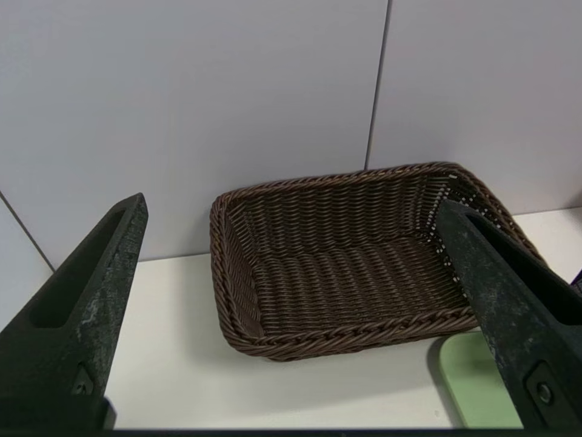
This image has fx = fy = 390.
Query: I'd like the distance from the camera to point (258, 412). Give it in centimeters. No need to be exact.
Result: 37 centimeters
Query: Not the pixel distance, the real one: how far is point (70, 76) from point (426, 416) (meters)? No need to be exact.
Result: 0.45 meters
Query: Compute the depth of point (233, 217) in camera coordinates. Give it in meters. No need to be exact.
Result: 0.43 meters
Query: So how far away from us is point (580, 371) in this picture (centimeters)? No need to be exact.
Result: 7 centimeters
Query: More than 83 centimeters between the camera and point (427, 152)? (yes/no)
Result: No
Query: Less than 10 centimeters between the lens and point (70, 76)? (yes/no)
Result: No
